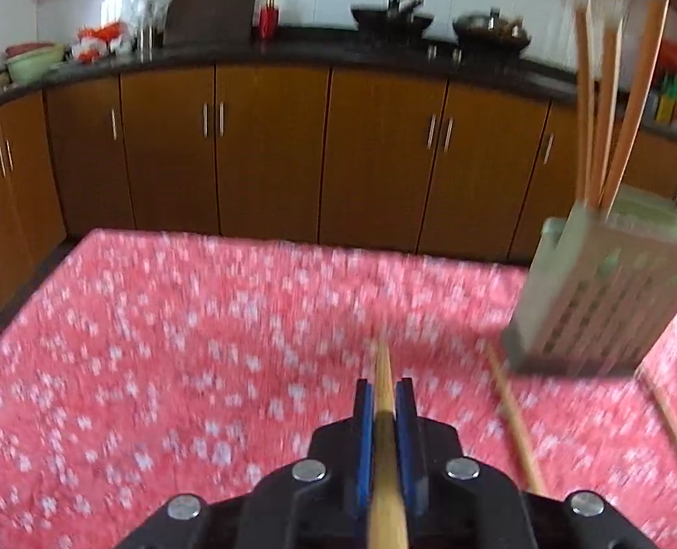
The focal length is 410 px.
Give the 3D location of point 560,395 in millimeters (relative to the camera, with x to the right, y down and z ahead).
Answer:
(169, 93, 267)

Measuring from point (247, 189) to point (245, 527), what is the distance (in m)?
1.429

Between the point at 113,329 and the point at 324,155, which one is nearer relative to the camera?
the point at 113,329

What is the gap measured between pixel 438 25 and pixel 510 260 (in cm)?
110.1

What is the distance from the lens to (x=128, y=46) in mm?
1487

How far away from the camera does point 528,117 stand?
47.63 inches

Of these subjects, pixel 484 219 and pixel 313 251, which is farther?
pixel 484 219

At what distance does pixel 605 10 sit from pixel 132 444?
2.311m

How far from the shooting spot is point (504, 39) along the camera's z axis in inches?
48.12

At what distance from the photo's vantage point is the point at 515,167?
1.321 meters

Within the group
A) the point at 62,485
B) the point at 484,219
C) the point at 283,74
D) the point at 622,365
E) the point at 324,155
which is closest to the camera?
the point at 62,485

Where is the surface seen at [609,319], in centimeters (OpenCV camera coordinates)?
(19.6, 3.1, 24.4)

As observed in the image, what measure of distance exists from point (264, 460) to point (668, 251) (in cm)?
29.3

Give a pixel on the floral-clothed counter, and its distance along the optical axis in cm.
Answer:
[123,391], 24.5 cm

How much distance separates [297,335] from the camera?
12.08 inches

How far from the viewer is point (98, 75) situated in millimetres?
1149

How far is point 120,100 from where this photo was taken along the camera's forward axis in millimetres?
1205

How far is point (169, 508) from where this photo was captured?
0.064 metres
